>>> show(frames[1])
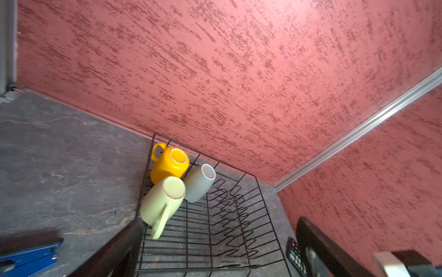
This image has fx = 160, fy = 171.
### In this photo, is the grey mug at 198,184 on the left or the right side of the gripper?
left

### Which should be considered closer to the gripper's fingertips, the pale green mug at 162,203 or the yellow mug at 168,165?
pale green mug

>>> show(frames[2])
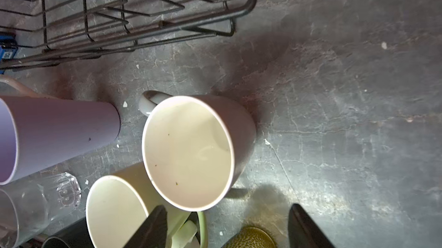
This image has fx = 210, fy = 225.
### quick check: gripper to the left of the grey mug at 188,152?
No.

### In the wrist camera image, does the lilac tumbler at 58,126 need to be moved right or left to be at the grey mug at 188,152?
right

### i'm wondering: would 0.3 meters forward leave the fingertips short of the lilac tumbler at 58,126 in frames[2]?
No.

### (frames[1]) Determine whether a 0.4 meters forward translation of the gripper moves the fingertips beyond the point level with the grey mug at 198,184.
Yes.

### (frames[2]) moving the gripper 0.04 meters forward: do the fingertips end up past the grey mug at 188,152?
No.

